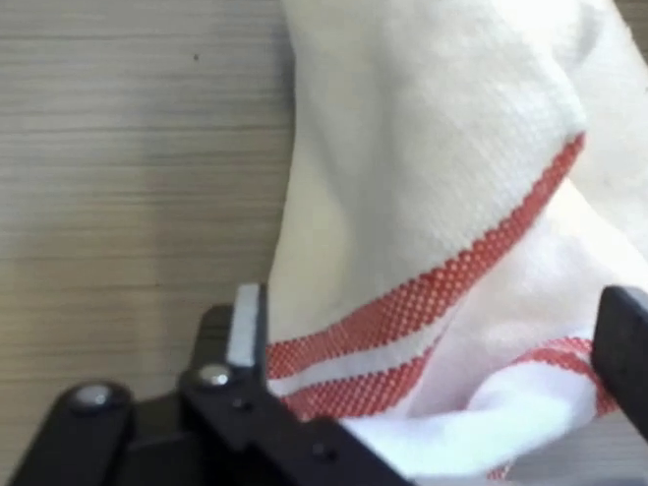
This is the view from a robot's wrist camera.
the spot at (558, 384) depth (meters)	0.160
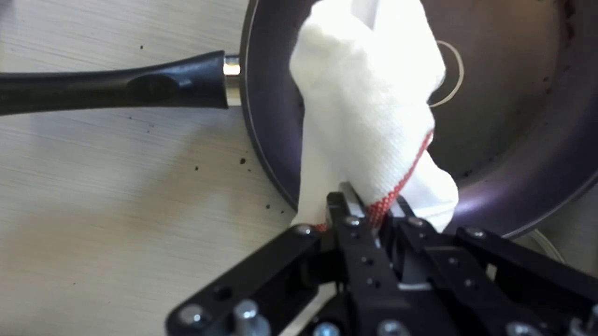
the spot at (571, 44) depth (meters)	0.280
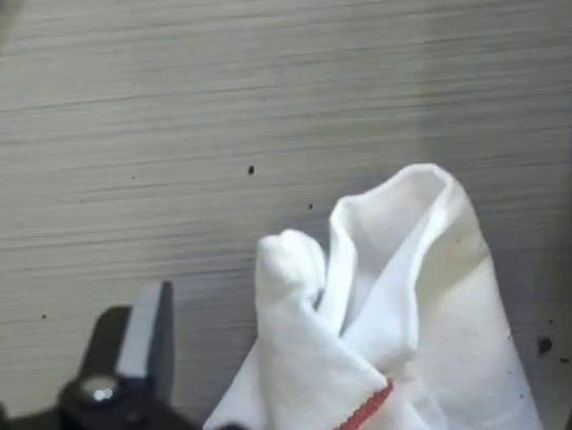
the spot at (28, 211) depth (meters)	0.270
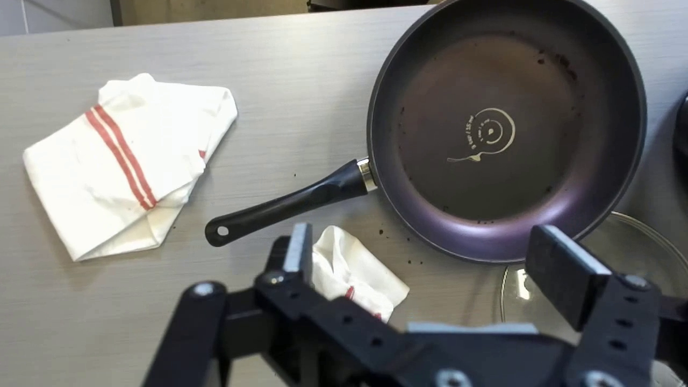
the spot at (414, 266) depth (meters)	0.515
